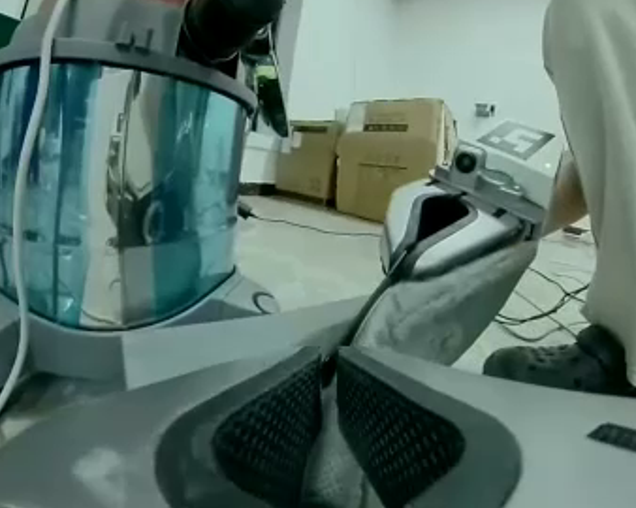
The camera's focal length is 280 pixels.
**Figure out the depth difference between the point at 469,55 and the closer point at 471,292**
about 2078 millimetres

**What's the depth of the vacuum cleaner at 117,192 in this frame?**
about 203 millimetres

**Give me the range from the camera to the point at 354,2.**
about 1992 millimetres

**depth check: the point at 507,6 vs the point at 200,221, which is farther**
the point at 507,6

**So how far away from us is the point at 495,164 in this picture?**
about 204 millimetres

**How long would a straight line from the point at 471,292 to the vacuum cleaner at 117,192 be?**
about 262 millimetres

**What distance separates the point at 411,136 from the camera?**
about 1289 millimetres

